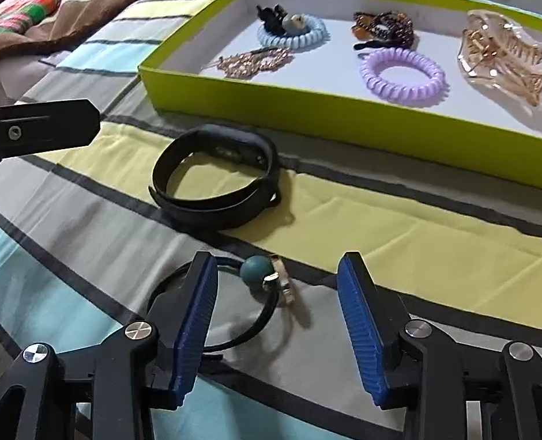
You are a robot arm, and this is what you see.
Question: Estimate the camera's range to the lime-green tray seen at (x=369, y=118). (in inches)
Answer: Around 6.1 in.

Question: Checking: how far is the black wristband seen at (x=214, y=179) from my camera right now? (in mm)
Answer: Around 177 mm.

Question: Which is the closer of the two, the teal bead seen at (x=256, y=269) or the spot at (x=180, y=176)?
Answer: The teal bead seen at (x=256, y=269).

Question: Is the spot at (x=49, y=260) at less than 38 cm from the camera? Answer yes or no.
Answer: Yes.

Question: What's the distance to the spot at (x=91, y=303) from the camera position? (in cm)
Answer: Around 14.7 cm.

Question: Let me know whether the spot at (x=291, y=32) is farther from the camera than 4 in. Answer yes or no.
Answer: Yes.

